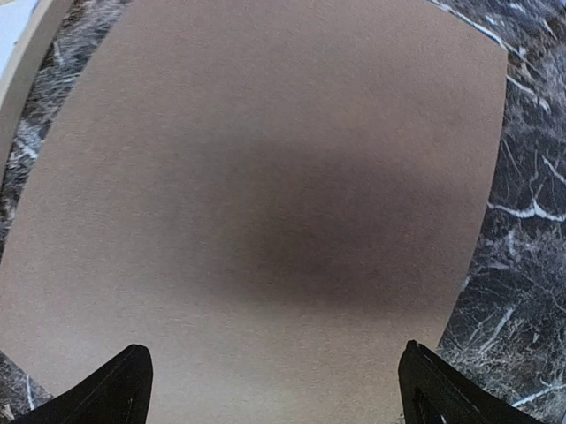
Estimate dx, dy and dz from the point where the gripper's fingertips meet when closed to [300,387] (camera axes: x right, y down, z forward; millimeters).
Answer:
(15, 53, 67)

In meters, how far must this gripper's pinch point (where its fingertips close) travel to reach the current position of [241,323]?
0.073

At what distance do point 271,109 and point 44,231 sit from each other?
0.571 ft

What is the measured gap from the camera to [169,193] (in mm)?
170

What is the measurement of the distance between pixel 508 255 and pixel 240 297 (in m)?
0.188

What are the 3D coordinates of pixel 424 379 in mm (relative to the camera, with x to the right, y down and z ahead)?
(46, 52, 76)

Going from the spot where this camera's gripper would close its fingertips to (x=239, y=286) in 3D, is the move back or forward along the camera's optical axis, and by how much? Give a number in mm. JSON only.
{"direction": "forward", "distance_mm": 72}

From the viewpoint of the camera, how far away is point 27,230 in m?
0.166

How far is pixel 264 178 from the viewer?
17.2 centimetres

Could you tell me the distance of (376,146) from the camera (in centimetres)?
17.6

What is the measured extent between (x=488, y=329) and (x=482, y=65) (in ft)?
0.666

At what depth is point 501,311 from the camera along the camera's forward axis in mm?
167

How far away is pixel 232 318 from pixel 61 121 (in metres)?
0.180

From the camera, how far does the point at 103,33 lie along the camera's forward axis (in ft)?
0.600

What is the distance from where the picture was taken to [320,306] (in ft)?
0.543

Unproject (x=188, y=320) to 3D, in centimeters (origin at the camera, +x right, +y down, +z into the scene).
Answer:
(-5.0, 6.2, 16.3)

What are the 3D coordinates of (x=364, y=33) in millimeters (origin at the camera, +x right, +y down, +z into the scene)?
(64, -128, 184)

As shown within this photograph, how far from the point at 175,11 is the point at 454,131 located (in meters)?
0.219

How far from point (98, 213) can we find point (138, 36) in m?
0.131

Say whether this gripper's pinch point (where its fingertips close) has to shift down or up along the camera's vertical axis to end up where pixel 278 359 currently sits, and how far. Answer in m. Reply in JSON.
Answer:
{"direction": "down", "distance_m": 0.034}

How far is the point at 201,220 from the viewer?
169 mm

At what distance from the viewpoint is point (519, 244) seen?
172 millimetres
